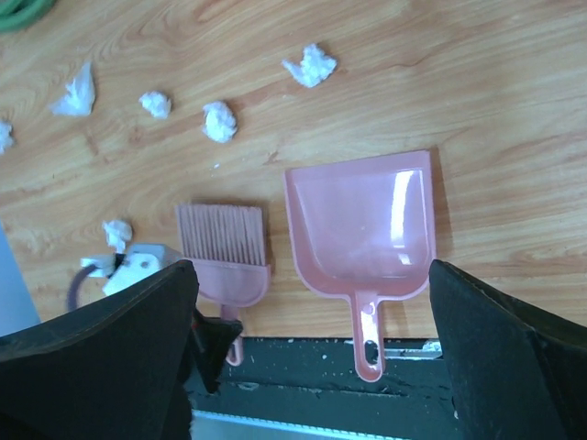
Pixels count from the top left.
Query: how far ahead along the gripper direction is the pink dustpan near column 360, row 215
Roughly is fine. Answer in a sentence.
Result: Along the tool axis, the pink dustpan near column 360, row 215 sits beyond the tool tip by 16 centimetres.
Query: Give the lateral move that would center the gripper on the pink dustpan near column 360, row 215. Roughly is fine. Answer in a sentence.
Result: In the left-right direction, the pink dustpan near column 360, row 215 is displaced from the claw by 5 centimetres right.
